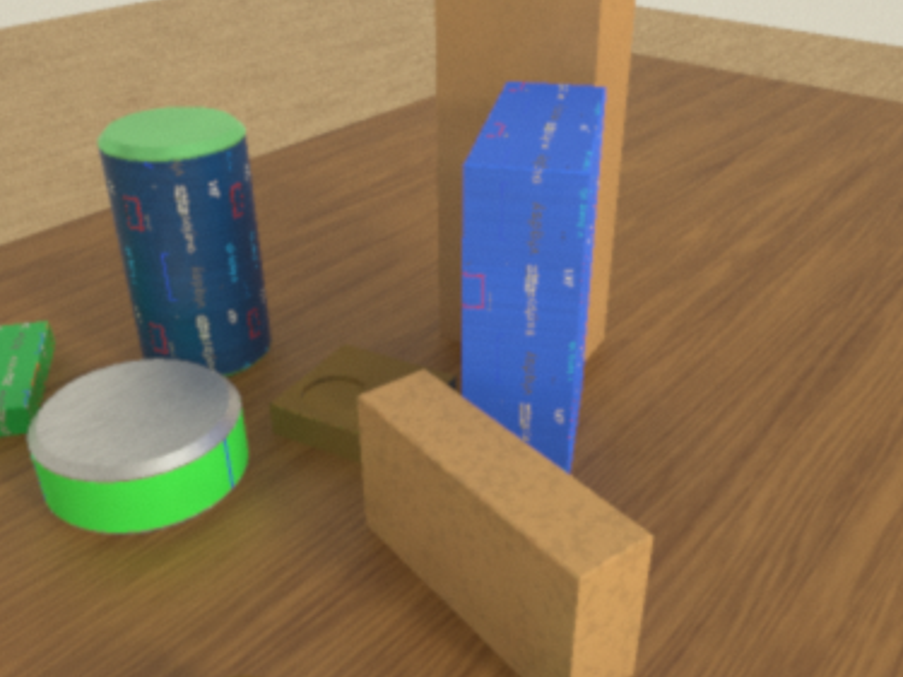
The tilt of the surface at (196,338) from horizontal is 90 degrees.
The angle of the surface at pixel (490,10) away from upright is 0 degrees.
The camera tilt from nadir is 59 degrees.
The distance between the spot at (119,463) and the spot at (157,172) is 13.1 cm.
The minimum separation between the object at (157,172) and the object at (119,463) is 2.6 cm.
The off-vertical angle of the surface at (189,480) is 0 degrees.
